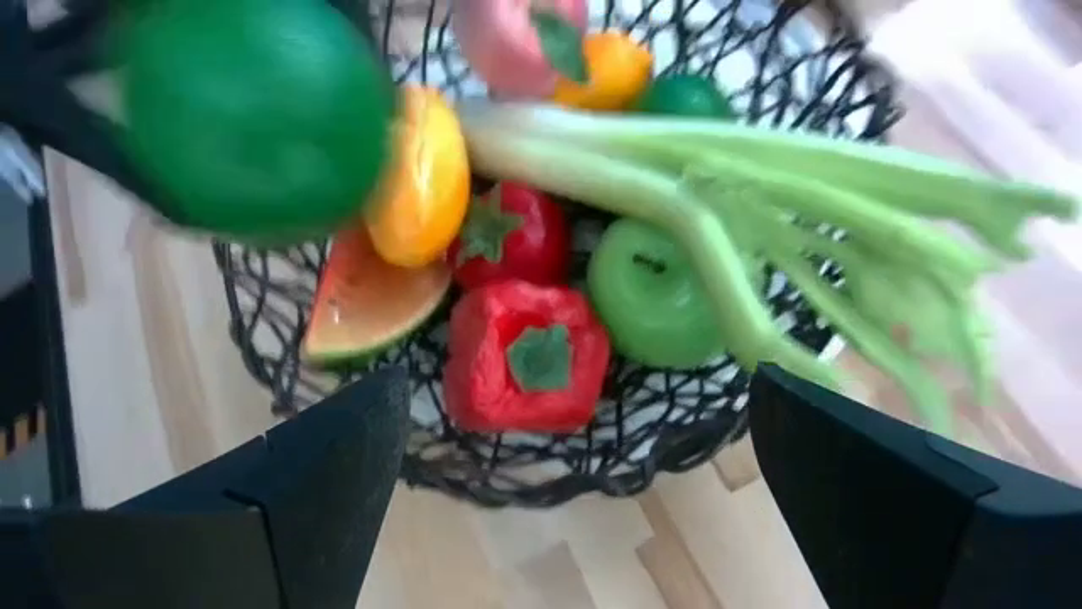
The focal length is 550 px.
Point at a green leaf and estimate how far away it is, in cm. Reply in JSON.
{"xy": [538, 352], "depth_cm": 24.2}
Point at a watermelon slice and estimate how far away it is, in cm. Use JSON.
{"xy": [377, 296], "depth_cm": 29.0}
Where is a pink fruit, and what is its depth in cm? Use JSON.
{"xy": [497, 61], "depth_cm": 29.0}
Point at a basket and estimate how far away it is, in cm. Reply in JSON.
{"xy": [805, 41], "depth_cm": 37.5}
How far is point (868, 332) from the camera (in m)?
0.192
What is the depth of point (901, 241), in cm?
18.2
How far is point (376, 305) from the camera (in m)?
0.288
